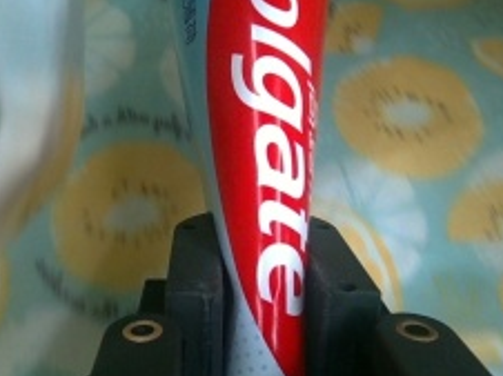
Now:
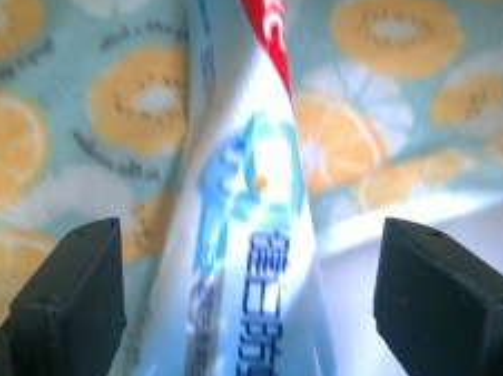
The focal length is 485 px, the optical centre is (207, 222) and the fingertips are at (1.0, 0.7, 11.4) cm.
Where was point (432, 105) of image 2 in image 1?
[449, 216]
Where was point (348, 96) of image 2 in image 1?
[356, 206]
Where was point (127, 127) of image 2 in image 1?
[99, 253]
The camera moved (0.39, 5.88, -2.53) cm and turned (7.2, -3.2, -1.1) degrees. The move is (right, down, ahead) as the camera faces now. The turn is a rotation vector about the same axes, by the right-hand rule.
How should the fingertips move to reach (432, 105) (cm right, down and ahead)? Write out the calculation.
Same point in image 1: (449, 216)
Lens distortion: small
Corrected for the turn = (449, 216) rotated by (-7.2, 3.2, 1.1) degrees = (485, 283)
Disparity in y = 283 - 105 = 178 px
Pixels from centre = 283 - 222 = 61 px
Depth = (focal length · move down - pixels from centre · move ahead) / disparity = (485 · 5.88 - 61 · (-2.53)) / 178 = (2851.8 - (-154.33)) / 178 = 3006.13 / 178 = 16.9 cm
Right of the camera = (x - centre x) · depth / focal length = (432 - 207) · 16.9 / 485 = 7.8 cm
Down from the camera = (y - centre y) · depth / focal length = (105 - 222) · 16.9 / 485 = -4.1 cm
Offset = (right, down, depth) - fingertips = (7.8, -4.1, 16.9) - (1.0, 0.7, 11.4) = (6.8, -4.8, 5.5) cm
Would the fingertips close on that exact spot? no
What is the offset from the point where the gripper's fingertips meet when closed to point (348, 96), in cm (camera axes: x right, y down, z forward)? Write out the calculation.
Same point in image 1: (356, 206)
Lens distortion: small
Corrected for the turn = (356, 206) rotated by (-7.2, 3.2, 1.1) degrees = (387, 271)
Disparity in y = 271 - 96 = 175 px
Pixels from centre = 271 - 222 = 49 px
Depth = (focal length · move down - pixels from centre · move ahead) / disparity = (485 · 5.88 - 49 · (-2.53)) / 175 = (2851.8 - (-123.97)) / 175 = 2975.77 / 175 = 17.0 cm
Right of the camera = (x - centre x) · depth / focal length = (348 - 207) · 17.0 / 485 = 4.9 cm
Down from the camera = (y - centre y) · depth / focal length = (96 - 222) · 17.0 / 485 = -4.4 cm
Offset = (right, down, depth) - fingertips = (4.9, -4.4, 17.0) - (1.0, 0.7, 11.4) = (3.9, -5.1, 5.6) cm
Would the fingertips close on that exact spot? no
